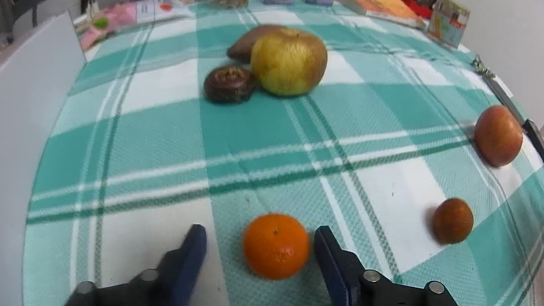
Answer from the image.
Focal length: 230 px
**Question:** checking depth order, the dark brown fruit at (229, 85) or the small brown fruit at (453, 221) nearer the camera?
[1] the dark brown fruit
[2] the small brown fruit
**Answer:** [2]

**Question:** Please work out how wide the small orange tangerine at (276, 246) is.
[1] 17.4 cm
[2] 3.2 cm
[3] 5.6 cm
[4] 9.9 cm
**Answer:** [2]

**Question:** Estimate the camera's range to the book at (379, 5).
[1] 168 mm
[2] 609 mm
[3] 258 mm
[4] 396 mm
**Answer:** [4]

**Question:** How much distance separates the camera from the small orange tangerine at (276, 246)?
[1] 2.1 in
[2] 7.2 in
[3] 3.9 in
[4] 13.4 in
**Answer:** [3]

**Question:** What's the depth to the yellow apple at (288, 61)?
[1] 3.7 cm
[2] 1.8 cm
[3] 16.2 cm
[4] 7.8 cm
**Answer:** [3]

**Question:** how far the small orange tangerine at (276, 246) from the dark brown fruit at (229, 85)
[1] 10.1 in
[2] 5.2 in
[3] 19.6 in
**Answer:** [2]

